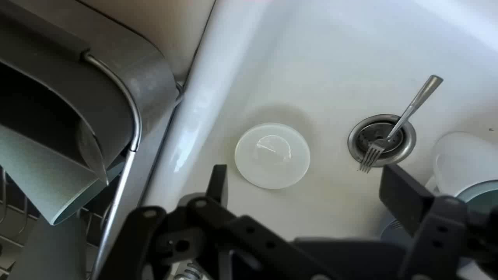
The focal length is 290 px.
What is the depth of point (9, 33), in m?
0.173
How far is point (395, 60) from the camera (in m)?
0.433
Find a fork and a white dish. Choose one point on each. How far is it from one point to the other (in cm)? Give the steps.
Fork: at (404, 117), depth ≈ 47.9 cm
White dish: at (272, 155), depth ≈ 53.6 cm
Offset in the image plane ≈ 22.8 cm
Depth offset = 53.6 − 47.9 = 5.7 cm
Distance = √(offset in the image plane² + depth offset²) = √(22.8² + 5.7²) = 23.5 cm
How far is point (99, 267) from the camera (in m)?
0.321
